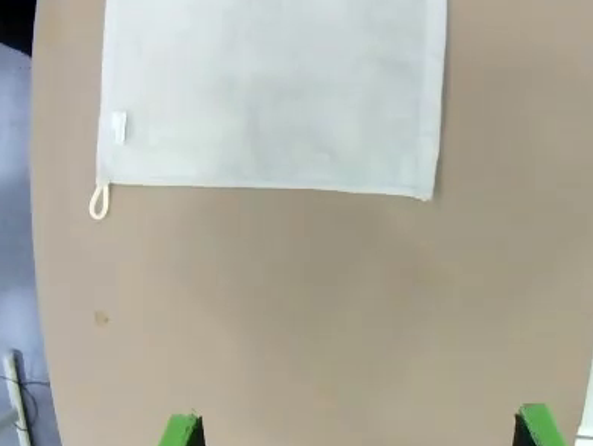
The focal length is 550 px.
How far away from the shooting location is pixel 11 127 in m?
1.788

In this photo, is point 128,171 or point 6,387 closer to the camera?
point 128,171

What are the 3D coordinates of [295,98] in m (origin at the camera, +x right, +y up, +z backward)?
(-0.002, 0.108, -0.474)

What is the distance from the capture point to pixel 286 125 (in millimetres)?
479

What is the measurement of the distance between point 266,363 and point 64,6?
445 millimetres

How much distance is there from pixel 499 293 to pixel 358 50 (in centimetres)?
23.5

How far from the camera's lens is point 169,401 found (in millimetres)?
568

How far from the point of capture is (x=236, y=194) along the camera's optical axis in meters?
0.505

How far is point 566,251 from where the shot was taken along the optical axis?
408 mm

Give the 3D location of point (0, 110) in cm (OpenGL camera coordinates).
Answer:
(-108.6, 42.5, -180.1)

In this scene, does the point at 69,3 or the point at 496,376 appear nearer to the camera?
the point at 496,376

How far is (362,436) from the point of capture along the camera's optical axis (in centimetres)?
49.3

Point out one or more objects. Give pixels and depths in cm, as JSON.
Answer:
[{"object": "flat cream-white terry towel", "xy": [274, 41], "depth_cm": 47.3}]

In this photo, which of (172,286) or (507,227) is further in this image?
(172,286)

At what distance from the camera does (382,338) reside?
1.556 feet

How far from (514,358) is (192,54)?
15.78 inches

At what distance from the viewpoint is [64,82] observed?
0.563m

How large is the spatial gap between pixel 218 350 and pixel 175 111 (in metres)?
0.236
